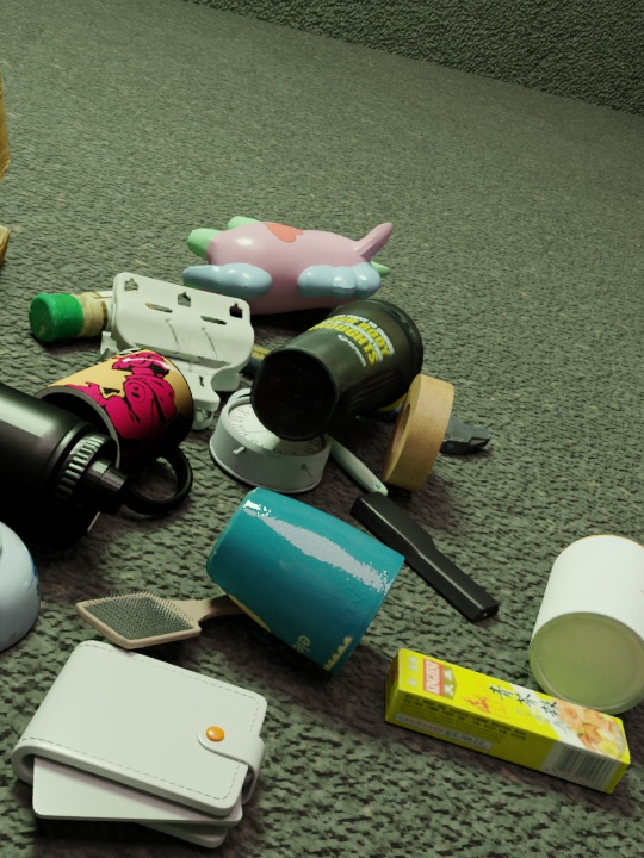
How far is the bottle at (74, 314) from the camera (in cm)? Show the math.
Opposite edges: (28, 319), (110, 316)
Real span parallel to the image plane ≈ 7.2 cm
Apparent span = √((110 - 28)² + (319 - 316)²) = 82 px
Focal length ≈ 1090 px
Depth = focal length · real span / apparent span = 1090 · 7.2 / 82 = 95.7 cm
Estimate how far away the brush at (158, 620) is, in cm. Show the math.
Opposite edges: (93, 628), (237, 604)
Real span parallel to the image plane ≈ 8.8 cm
Apparent span = √((237 - 93)² + (628 - 604)²) = 146 px
Depth = focal length · real span / apparent span = 1090 · 8.8 / 146 = 65.7 cm
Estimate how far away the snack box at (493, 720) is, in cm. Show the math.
Opposite edges: (386, 682), (630, 762)
Real span parallel to the image plane ≈ 15.7 cm
Apparent span = √((630 - 386)² + (762 - 682)²) = 257 px
Depth = focal length · real span / apparent span = 1090 · 15.7 / 257 = 66.6 cm
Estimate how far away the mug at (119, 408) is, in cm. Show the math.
Opposite edges: (79, 370), (183, 501)
Real span parallel to the image plane ≈ 11.9 cm
Apparent span = √((183 - 79)² + (501 - 370)²) = 167 px
Depth = focal length · real span / apparent span = 1090 · 11.9 / 167 = 77.7 cm
